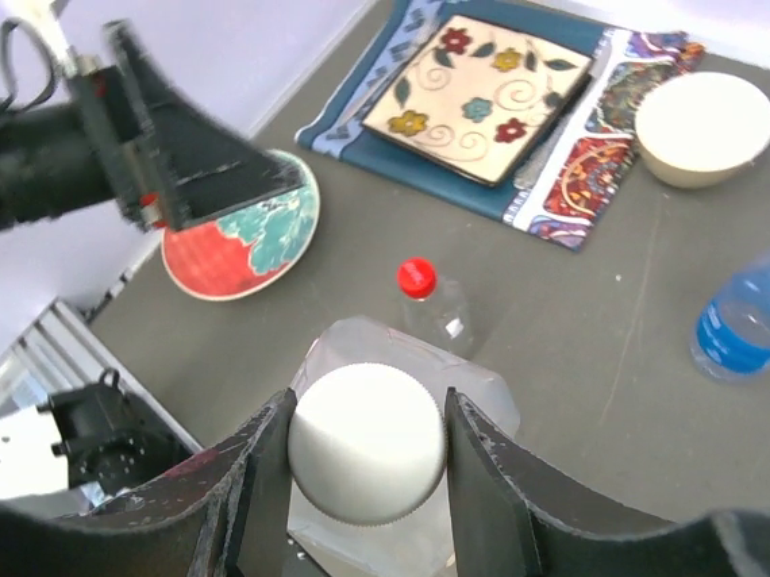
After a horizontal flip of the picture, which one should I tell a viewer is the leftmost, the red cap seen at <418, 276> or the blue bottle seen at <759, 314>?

the blue bottle

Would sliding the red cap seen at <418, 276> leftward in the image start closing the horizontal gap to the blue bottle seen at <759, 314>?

no

